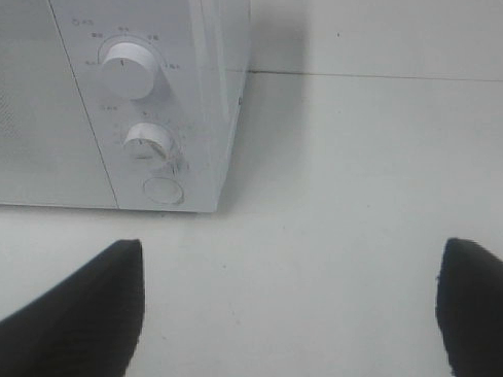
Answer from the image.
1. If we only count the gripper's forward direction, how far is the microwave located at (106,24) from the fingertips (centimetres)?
25 centimetres.
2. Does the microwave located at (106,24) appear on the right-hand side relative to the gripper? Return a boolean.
False
